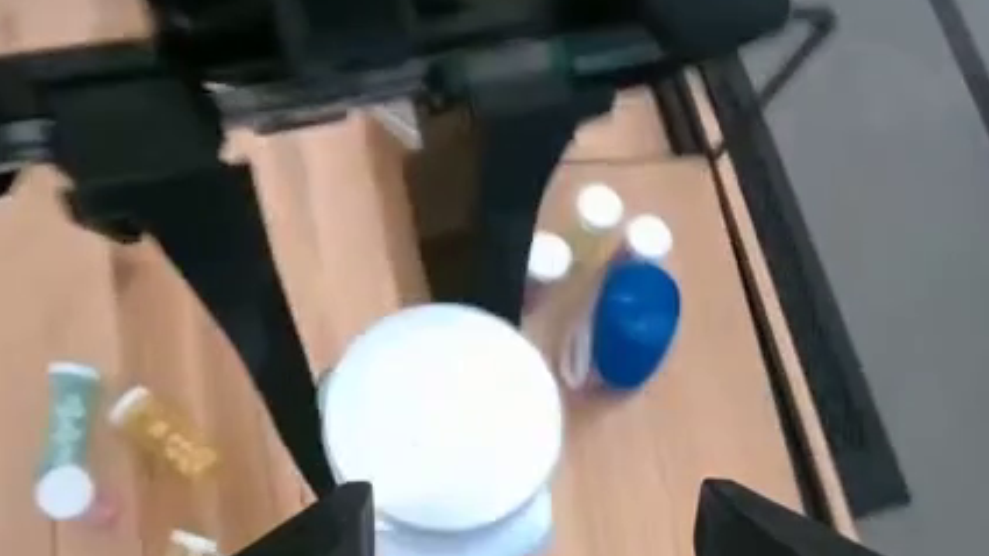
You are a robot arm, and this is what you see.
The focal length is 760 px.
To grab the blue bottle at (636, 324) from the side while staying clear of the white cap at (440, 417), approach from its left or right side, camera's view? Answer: right
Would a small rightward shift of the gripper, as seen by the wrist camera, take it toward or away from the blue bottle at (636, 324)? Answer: toward
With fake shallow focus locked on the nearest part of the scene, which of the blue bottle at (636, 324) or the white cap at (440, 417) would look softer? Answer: the blue bottle
